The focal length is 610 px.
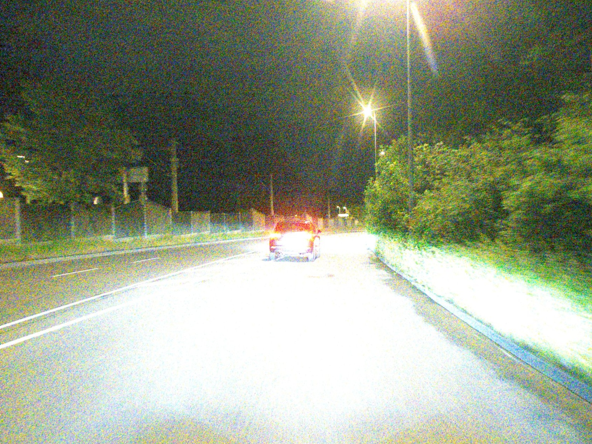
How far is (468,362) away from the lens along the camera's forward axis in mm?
7022

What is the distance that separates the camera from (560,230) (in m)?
9.41

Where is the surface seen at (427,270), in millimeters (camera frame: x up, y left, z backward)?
(-1062, -2995, -13794)

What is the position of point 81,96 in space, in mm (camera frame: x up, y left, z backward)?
(5433, 9785, -27859)

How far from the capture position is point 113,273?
18305 mm

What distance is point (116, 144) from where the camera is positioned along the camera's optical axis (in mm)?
28159

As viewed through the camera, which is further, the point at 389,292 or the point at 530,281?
the point at 389,292

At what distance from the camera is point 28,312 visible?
10.4 metres

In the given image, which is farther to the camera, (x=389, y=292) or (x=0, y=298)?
(x=389, y=292)

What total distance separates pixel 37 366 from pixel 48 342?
1.31 m

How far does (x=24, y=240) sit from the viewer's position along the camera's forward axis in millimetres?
24092

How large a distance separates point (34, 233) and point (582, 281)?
22.6 m

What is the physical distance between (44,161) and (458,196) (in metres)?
17.9

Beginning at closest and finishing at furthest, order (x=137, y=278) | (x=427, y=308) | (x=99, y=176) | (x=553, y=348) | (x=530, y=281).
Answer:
(x=553, y=348)
(x=530, y=281)
(x=427, y=308)
(x=137, y=278)
(x=99, y=176)

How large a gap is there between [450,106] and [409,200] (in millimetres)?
34892

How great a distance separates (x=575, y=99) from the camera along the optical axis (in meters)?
12.5

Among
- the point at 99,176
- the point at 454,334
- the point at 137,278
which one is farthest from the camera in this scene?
the point at 99,176

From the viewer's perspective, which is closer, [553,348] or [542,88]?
[553,348]

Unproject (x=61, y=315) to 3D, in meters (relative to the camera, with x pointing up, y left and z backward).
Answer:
(-1.46, 3.83, -10.01)

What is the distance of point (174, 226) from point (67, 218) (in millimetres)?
12909

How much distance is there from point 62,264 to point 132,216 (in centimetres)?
1113

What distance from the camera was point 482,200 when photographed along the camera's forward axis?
14234 millimetres

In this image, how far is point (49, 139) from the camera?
25.8m
